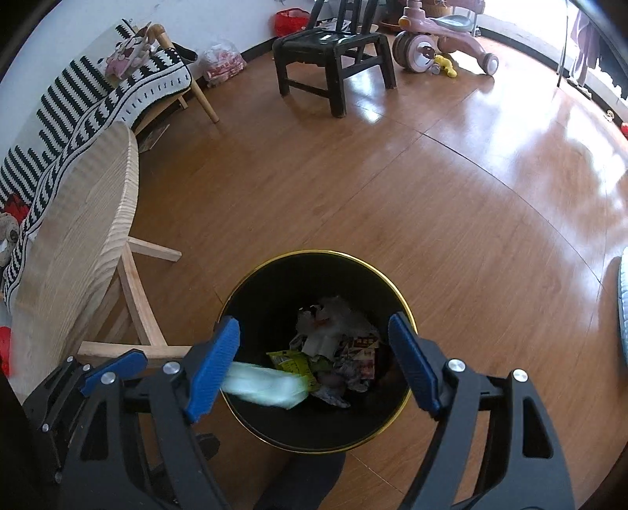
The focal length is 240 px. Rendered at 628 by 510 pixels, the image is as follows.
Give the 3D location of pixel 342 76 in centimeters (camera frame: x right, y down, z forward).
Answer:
(9.1, -61.4, 64.6)

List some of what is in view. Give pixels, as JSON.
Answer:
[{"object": "light wooden table", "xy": [79, 232]}]

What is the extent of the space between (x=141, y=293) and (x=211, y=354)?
1.499ft

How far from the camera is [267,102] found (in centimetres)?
95.8

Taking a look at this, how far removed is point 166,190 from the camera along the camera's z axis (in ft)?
2.81

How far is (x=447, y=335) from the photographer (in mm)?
432

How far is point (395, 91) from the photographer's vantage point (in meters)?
0.80

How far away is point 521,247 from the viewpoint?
0.45 meters

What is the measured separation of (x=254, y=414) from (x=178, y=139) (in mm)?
1338

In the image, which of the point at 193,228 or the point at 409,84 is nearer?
the point at 193,228

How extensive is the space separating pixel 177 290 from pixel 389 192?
0.66 metres

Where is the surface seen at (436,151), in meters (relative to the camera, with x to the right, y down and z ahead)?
(0.374, -0.328, 0.625)

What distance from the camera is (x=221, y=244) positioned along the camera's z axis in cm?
65.9

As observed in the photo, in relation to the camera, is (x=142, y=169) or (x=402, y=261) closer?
(x=402, y=261)

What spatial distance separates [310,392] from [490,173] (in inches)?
29.45

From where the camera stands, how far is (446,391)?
63mm

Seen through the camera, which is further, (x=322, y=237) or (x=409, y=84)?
(x=409, y=84)

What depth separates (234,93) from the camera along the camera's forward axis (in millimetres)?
1118
